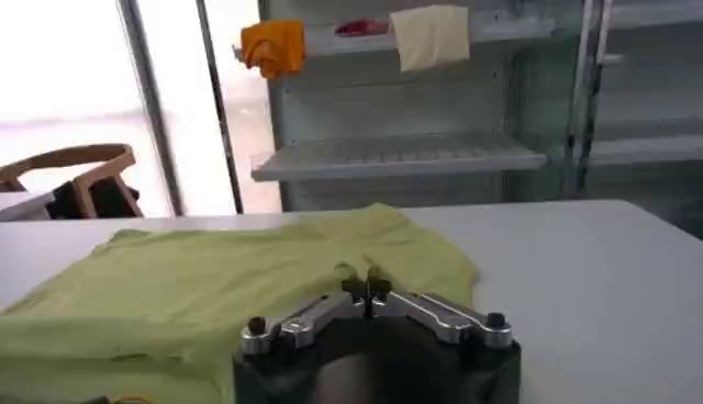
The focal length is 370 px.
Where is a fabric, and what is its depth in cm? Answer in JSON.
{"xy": [431, 26], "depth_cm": 98.5}
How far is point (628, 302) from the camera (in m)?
0.333
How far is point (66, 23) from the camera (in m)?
1.696
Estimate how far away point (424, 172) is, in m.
1.112
